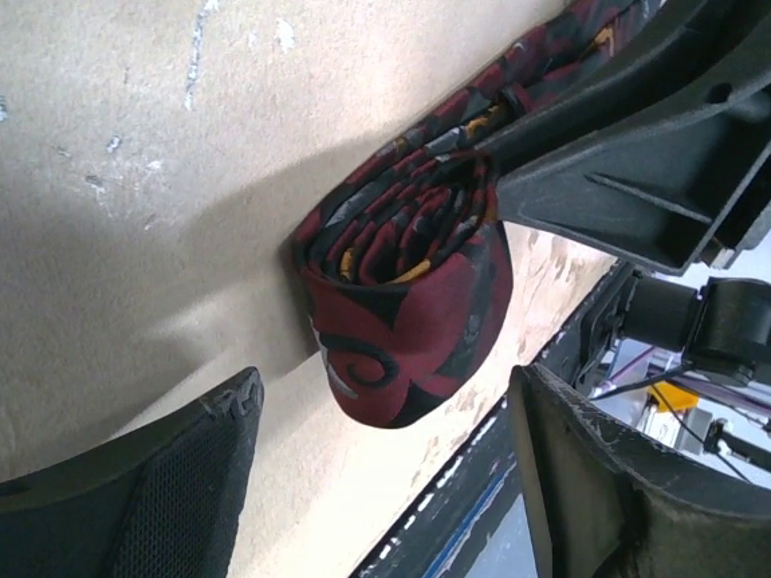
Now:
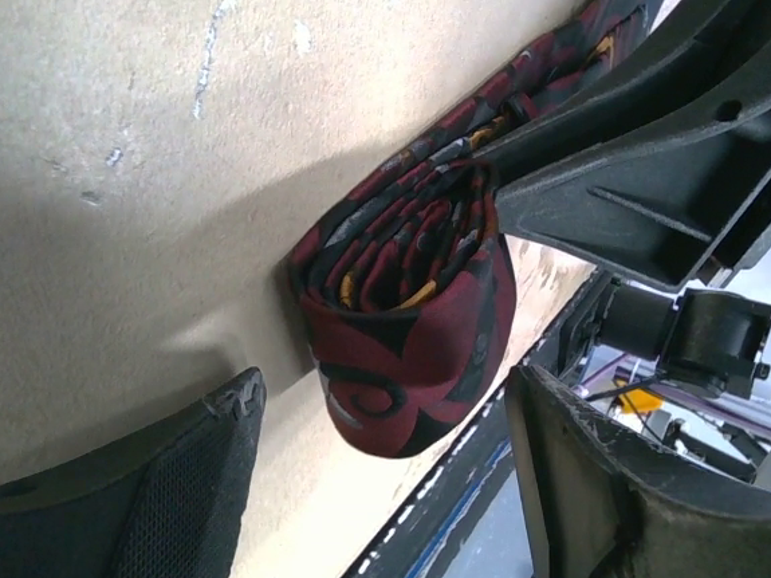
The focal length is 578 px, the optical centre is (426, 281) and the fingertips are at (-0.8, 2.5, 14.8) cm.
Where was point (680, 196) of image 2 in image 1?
[678, 179]
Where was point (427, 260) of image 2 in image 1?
[424, 242]
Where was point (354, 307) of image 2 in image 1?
[353, 280]
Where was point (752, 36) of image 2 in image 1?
[744, 21]
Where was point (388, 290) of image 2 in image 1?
[385, 266]
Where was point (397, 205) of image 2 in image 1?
[394, 189]
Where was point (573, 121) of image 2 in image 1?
[571, 110]
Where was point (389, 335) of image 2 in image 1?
[382, 307]
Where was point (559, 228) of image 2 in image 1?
[561, 215]
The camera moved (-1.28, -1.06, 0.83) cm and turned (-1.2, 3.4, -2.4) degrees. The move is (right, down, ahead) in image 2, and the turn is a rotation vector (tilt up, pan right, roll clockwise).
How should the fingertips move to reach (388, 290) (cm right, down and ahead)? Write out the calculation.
Same point in image 1: (385, 266)
Lens distortion: small
Corrected for the turn = (385, 266) rotated by (1.2, -3.4, 2.4) degrees = (351, 251)
Disparity in y = 251 − 290 = -39 px
Pixels from centre = 251 − 281 = -30 px
Depth = (focal length × move down − pixels from centre × move ahead) ÷ disparity = (578 × (-1.06) − (-30) × 0.83) ÷ (-39) = (-612.68 − (-24.9)) ÷ (-39) = -587.78 ÷ (-39) = 15.1 cm
Right of the camera = (x − centre x) × depth ÷ focal length = (388 − 426) × 15.1 ÷ 578 = -1.0 cm
Down from the camera = (y − centre y) × depth ÷ focal length = (290 − 281) × 15.1 ÷ 578 = 0.2 cm
Offset = (right, down, depth) − fingertips = (-1.0, 0.2, 15.1) − (-0.8, 2.5, 14.8) = (-0.2, -2.3, 0.3) cm
If I closed now, would that point be between the fingertips? no
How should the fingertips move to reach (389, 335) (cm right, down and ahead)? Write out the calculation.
Same point in image 1: (382, 307)
Lens distortion: small
Corrected for the turn = (382, 307) rotated by (1.2, -3.4, 2.4) degrees = (347, 292)
Disparity in y = 292 − 335 = -43 px
Pixels from centre = 292 − 281 = 11 px
Depth = (focal length × move down − pixels from centre × move ahead) ÷ disparity = (578 × (-1.06) − 11 × 0.83) ÷ (-43) = (-612.68 − 9.13) ÷ (-43) = -621.81 ÷ (-43) = 14.5 cm
Right of the camera = (x − centre x) × depth ÷ focal length = (389 − 426) × 14.5 ÷ 578 = -0.9 cm
Down from the camera = (y − centre y) × depth ÷ focal length = (335 − 281) × 14.5 ÷ 578 = 1.4 cm
Offset = (right, down, depth) − fingertips = (-0.9, 1.4, 14.5) − (-0.8, 2.5, 14.8) = (-0.1, -1.1, -0.3) cm
If I closed now, would that point be between the fingertips? maybe
